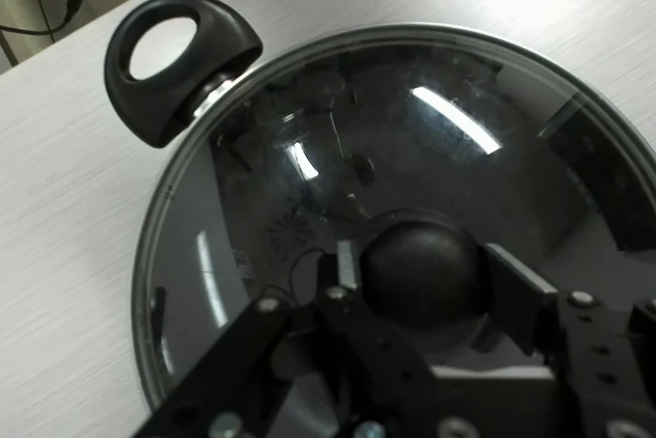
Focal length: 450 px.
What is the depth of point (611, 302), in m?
0.199
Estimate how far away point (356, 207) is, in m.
0.216
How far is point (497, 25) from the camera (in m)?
0.336
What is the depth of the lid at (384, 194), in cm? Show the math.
Actual size ≈ 24.4 cm
Opposite edges: (141, 236), (650, 150)
Size in the image = √((650 − 141)² + (236 − 150)²) = 516 px
Depth = focal length × actual size / size in the image = 450 × 24.4 / 516 = 21.3 cm
